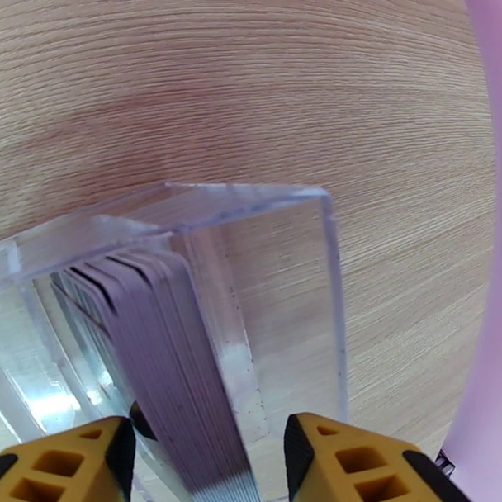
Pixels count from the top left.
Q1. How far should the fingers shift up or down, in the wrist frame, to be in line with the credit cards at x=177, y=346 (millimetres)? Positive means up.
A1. 40

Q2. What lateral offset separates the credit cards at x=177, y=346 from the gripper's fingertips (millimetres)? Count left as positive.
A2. 8

